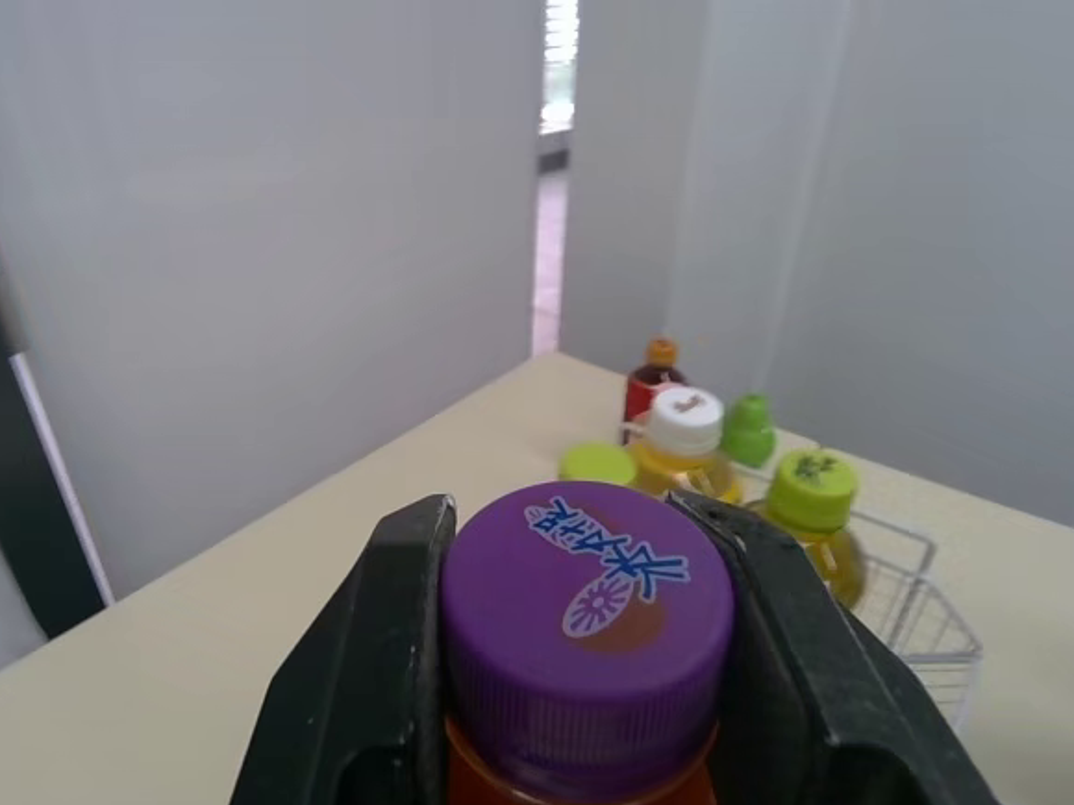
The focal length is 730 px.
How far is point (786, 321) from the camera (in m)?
1.066
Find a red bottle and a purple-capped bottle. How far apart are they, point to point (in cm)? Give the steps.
Red bottle: pixel (656, 371), depth ~ 69.6 cm
Purple-capped bottle: pixel (587, 600), depth ~ 7.2 cm
Offset across the image ~ 16.7 cm
Depth offset = 69.6 - 7.2 = 62.4 cm
Distance = sqrt(offset across the image**2 + depth offset**2) = sqrt(16.7**2 + 62.4**2) = 64.6 cm
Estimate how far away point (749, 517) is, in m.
0.084
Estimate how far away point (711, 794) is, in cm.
7.6
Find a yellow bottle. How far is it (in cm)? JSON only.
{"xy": [676, 454], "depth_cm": 31.3}
